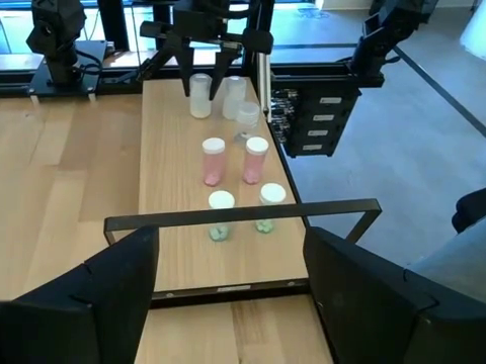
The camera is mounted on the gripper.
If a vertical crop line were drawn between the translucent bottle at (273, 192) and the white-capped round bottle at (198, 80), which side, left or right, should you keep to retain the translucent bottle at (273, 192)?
Right.

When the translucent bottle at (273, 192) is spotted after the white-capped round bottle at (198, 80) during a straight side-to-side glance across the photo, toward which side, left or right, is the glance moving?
Right.

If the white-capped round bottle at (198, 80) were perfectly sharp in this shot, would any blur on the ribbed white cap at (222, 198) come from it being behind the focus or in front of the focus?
In front of the focus.

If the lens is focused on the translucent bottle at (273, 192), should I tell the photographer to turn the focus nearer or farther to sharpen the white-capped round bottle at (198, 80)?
Farther.

